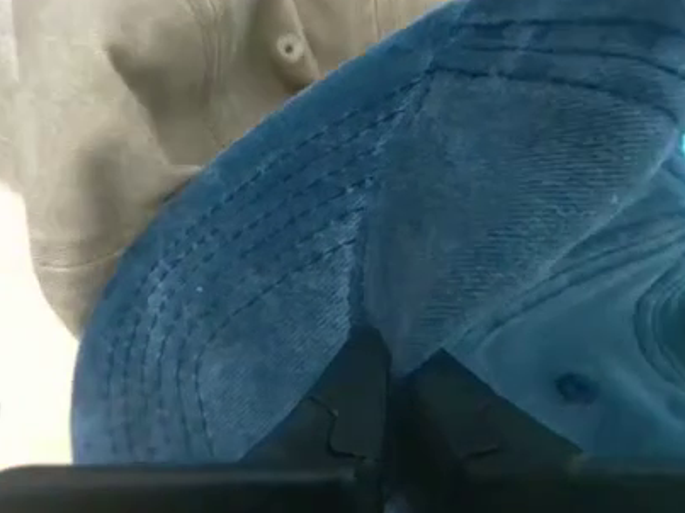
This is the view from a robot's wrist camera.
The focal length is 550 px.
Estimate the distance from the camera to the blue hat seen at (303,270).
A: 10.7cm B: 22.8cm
A: 10.7cm
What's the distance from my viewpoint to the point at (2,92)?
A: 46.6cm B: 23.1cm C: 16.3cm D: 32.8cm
C: 16.3cm
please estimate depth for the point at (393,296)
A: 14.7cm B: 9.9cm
B: 9.9cm
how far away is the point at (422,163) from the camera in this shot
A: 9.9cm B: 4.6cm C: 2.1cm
A: 9.9cm
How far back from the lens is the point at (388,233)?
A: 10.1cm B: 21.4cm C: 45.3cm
A: 10.1cm
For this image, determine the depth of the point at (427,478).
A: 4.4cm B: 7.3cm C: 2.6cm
B: 7.3cm
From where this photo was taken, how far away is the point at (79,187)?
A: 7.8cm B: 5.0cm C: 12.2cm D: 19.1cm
C: 12.2cm
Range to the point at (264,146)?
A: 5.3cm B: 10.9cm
B: 10.9cm
